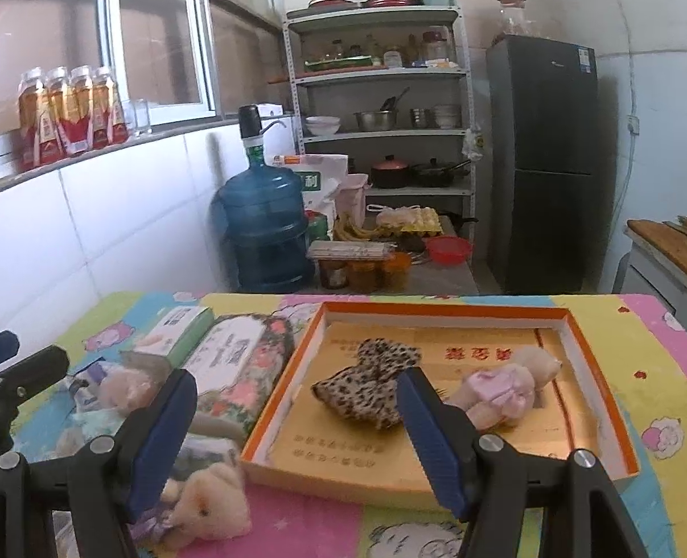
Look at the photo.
Prompt: Depth to the bow located at (369,384), please. Use cm. Tell me briefly.
Response: Roughly 28.8 centimetres from the viewpoint.

Prompt: how far away is the spot at pixel (368,556) from the beige toy bear located at (206,507)
Use cm. Tell me briefly.
Response: About 10.9 centimetres.

Prompt: Of the plush toy located at (508,387) and the beige toy bear located at (206,507), is the latter farther from the camera?
Response: No.

